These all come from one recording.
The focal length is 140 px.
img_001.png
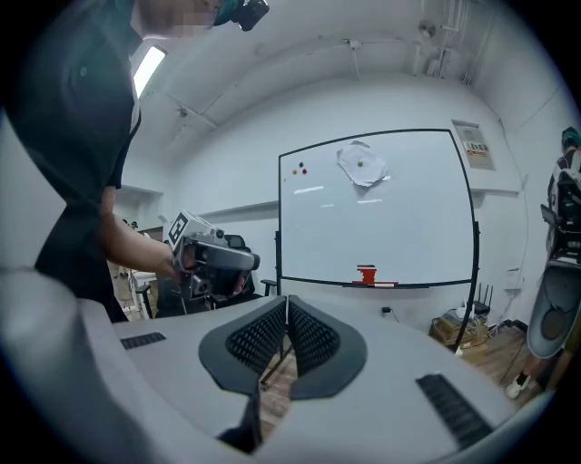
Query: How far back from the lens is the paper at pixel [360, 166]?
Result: About 69.6 cm.
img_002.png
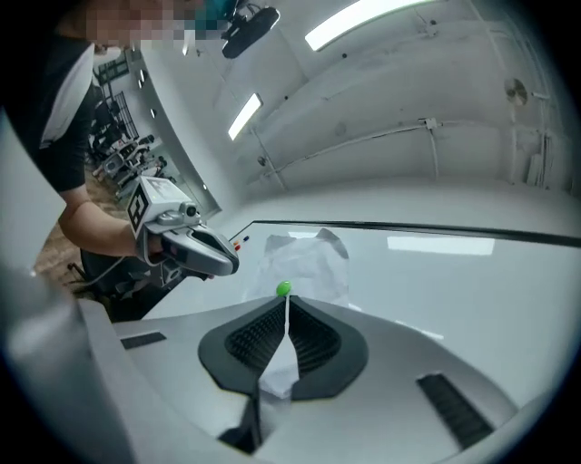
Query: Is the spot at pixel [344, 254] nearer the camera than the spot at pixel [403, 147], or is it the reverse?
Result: The spot at pixel [344, 254].
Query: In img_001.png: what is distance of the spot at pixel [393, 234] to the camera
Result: About 61.6 cm.
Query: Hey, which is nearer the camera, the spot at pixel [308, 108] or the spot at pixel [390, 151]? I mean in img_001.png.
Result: The spot at pixel [390, 151].
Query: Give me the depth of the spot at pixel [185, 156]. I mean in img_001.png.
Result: About 235.9 cm.
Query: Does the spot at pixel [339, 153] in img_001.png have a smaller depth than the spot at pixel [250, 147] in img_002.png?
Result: Yes.
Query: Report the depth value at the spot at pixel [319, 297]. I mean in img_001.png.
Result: About 128.4 cm.
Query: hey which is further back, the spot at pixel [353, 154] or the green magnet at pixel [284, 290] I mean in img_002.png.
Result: The spot at pixel [353, 154].
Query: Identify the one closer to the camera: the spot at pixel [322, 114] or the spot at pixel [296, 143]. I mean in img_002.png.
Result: The spot at pixel [322, 114].
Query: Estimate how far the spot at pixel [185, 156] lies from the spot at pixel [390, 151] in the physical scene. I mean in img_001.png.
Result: About 355.3 cm.
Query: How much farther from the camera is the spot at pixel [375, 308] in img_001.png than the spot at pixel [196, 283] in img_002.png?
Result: 62.6 cm.
